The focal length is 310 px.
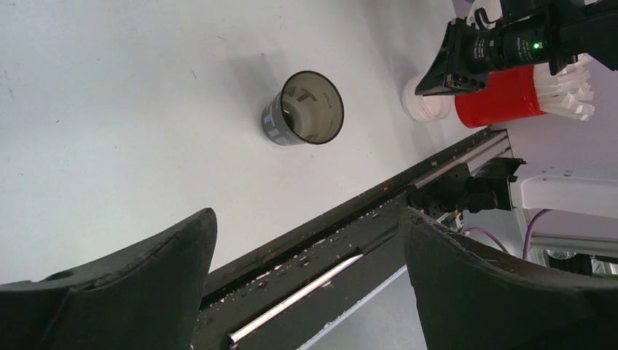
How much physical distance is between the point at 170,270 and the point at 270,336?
0.364 m

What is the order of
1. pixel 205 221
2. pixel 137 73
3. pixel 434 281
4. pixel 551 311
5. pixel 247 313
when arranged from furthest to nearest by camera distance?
pixel 247 313, pixel 137 73, pixel 205 221, pixel 434 281, pixel 551 311

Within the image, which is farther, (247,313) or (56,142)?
(247,313)

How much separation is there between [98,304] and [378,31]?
0.609 meters

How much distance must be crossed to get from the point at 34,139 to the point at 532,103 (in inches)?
28.88

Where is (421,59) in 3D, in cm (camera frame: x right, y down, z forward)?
(22.5, -23.7, 63.2)

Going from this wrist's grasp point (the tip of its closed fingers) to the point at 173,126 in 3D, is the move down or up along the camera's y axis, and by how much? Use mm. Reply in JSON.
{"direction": "up", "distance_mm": 77}

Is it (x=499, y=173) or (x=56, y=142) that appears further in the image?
(x=499, y=173)

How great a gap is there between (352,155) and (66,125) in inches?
14.85

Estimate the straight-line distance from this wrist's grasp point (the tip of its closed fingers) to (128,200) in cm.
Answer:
27.8

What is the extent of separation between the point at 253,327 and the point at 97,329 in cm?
37.7

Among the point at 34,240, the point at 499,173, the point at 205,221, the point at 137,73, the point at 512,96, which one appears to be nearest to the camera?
the point at 205,221

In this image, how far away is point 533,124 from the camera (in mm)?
734

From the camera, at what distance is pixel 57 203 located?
311mm

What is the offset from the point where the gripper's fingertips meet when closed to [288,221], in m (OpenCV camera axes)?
(-0.029, 0.047, 0.298)

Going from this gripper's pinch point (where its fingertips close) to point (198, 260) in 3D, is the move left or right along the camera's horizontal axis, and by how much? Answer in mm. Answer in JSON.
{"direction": "left", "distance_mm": 43}

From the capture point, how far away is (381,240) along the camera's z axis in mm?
533

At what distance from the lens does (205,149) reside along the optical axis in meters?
0.393

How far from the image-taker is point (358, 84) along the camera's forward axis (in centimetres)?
53.6

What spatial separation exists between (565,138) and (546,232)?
248 mm

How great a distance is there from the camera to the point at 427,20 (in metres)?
0.653

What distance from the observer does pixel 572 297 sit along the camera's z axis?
0.166ft

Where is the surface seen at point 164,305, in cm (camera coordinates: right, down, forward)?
(-4.5, 4.0, 9.6)

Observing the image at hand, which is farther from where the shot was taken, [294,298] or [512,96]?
[512,96]

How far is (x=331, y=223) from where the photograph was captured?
0.489 m

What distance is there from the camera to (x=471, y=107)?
0.661 meters

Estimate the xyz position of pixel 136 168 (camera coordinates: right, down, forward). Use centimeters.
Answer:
(-19.6, -0.9, 35.0)
